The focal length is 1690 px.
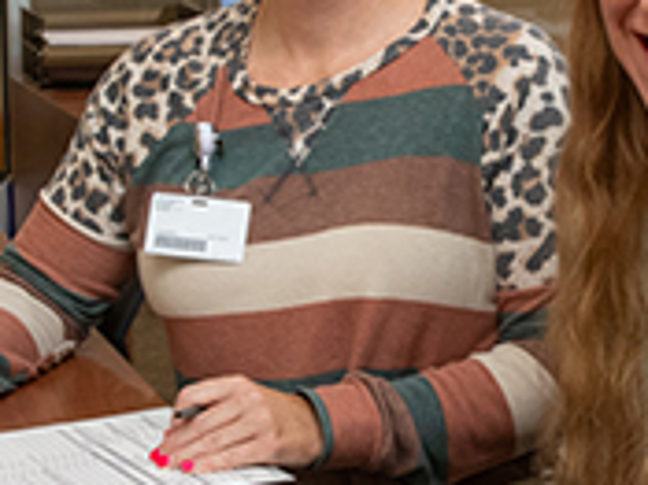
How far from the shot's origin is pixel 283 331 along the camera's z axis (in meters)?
1.57

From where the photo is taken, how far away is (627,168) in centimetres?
137

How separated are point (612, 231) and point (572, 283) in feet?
0.22

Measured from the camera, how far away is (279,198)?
62.1 inches

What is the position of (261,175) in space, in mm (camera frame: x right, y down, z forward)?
(-60, -63, 1591)

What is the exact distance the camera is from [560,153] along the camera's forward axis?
1516 mm

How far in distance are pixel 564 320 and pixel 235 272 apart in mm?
334

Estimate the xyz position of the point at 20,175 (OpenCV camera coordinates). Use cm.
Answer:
(-62, -14, 345)

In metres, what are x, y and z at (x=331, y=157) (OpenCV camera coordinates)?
(0.01, -0.08, 1.57)

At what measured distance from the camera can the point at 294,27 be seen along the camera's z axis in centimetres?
164

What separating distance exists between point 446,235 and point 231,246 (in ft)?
0.65

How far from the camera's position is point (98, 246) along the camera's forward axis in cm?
169

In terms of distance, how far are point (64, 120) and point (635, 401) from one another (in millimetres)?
1779

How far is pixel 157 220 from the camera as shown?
159 cm

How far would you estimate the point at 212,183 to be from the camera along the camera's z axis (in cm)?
161

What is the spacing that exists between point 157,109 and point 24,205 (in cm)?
189

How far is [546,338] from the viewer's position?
58.3 inches
